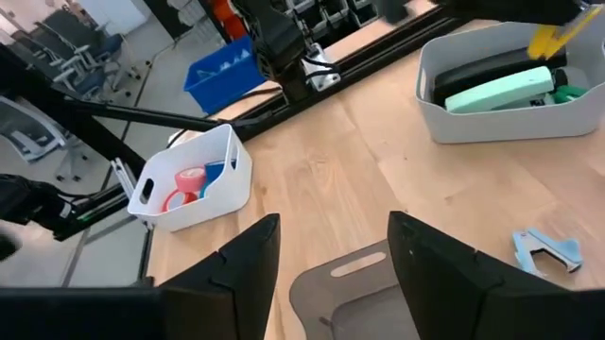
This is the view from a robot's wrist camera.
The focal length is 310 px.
Q: How far ahead of the fingertips is the green stapler near column 500, row 93, measured along the gripper's pointing direction?
A: 10.9 inches
Q: Sideways and up-down adjustment to point the claw at the green stapler near column 500, row 93?
A: 8.8 inches to the right, then 0.7 inches up
